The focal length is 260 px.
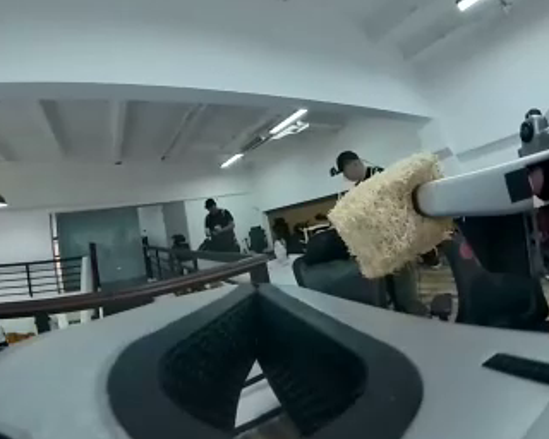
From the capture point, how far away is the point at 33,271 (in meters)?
4.699

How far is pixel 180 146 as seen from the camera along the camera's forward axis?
589.1cm

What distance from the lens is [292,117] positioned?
4.504 meters

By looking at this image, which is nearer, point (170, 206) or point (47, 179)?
point (47, 179)

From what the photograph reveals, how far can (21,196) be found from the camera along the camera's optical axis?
4476 millimetres

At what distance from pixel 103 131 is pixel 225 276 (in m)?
4.922

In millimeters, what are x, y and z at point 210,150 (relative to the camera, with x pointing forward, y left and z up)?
(6942, 1811, 1920)

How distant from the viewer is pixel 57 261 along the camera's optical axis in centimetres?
505.2

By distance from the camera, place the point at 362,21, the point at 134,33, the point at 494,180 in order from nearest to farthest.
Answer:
the point at 494,180 → the point at 134,33 → the point at 362,21

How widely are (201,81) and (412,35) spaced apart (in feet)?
11.835

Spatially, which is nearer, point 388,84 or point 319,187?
point 388,84

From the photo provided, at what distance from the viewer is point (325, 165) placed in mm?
5506

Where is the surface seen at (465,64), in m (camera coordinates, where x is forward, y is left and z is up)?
(3.127, -3.105, 2.259)

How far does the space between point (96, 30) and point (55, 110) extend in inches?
140.46

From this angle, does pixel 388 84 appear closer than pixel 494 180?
No

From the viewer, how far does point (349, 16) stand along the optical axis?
107.20 inches

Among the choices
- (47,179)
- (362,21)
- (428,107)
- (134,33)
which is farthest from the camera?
(47,179)

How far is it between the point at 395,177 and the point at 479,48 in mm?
4819

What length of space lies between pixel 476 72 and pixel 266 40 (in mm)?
3495

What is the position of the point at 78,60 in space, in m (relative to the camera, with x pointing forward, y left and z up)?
(1.091, 1.169, 0.884)

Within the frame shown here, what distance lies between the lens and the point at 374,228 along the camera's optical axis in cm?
18.9

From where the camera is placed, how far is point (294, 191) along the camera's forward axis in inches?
242.31

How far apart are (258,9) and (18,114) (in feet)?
14.537
